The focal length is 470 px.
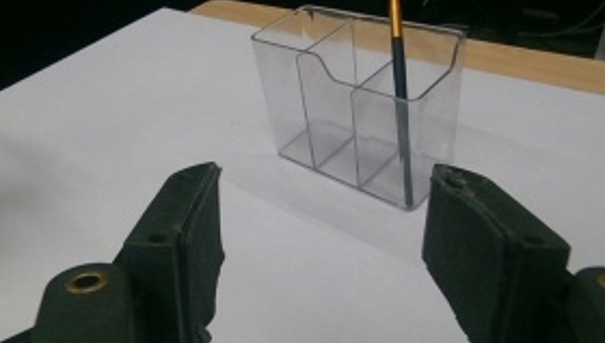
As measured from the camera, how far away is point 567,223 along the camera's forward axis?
0.952 feet

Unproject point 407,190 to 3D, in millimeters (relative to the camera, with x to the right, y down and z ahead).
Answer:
(67, 13, 304)

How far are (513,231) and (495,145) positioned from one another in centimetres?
30.1

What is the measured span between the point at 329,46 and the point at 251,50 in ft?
0.801

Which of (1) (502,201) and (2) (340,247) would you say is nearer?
(1) (502,201)

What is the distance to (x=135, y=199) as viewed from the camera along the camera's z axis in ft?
1.202

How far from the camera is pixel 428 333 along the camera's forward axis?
0.246m

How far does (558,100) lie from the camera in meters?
0.390

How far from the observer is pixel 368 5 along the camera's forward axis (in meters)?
1.753

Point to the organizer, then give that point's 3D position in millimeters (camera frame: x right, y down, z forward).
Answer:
(359, 102), at (34, -41, 284)

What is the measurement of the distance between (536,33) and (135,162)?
1938 mm

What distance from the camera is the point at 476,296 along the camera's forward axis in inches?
3.30

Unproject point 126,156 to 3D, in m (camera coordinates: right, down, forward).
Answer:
(-0.158, -0.013, 0.414)

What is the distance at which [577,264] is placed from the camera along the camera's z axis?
10.53 inches

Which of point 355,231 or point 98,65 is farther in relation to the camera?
point 98,65

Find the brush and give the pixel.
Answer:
(396, 61)

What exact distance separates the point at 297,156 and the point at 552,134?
0.191 meters

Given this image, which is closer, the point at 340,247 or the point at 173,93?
the point at 340,247

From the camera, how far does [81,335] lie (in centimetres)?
5.9
